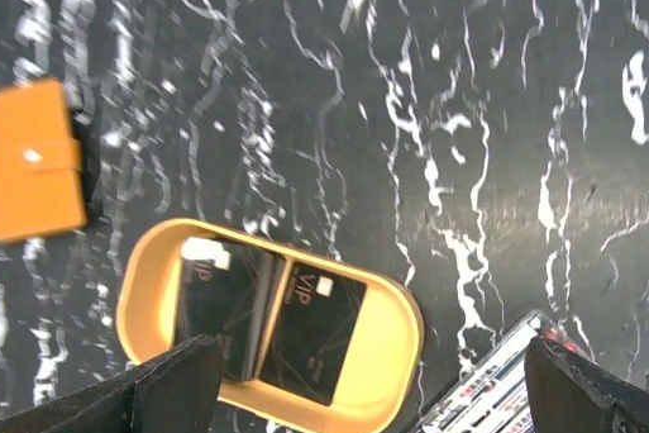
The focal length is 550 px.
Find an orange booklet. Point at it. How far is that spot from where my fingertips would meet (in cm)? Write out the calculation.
Where the fingertips would meet: at (369, 350), depth ≈ 14.9 cm
Orange booklet: at (27, 146), depth ≈ 38.4 cm
Ahead = object depth - fingertip depth = 38.4 - 14.9 = 23.5 cm
Right of the fingertips ≈ -25.4 cm
Down from the fingertips ≈ -11.6 cm
Total distance = √(ahead² + right² + down²) = √(23.5² + (-25.4)² + (-11.6)²) = 36.5 cm
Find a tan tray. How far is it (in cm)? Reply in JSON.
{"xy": [358, 415], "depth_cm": 35.1}
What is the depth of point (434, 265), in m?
0.35
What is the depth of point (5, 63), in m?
0.41
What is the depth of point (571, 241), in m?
0.34
